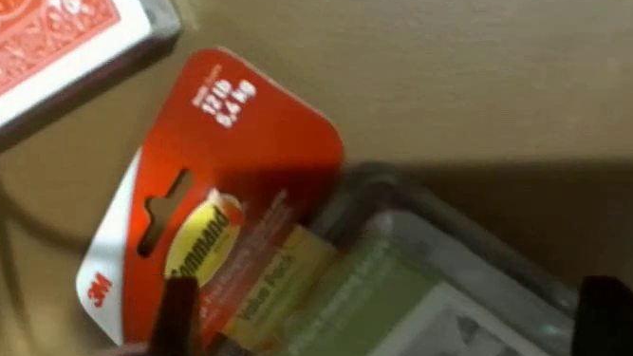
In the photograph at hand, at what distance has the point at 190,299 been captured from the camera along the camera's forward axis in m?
0.14

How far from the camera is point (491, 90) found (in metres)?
0.17

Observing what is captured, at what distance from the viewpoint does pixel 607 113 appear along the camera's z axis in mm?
169

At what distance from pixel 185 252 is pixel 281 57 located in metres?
0.06

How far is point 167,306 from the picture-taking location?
13.7 cm

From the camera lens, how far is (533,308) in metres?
0.18

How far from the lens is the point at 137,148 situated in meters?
0.20

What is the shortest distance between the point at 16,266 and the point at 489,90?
0.561 ft

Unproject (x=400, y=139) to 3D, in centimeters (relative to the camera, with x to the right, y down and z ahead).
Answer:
(2.1, -1.0, 18.2)

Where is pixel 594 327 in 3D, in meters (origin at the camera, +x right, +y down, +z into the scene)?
(0.061, 0.033, 0.156)

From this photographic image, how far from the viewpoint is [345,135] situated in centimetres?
18.4

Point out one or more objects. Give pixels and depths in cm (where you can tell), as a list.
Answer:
- packet (363, 274)
- sofa (438, 66): 17.5 cm

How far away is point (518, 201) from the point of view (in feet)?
0.59

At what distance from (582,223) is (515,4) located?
0.183ft

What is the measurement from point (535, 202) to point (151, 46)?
0.348 feet
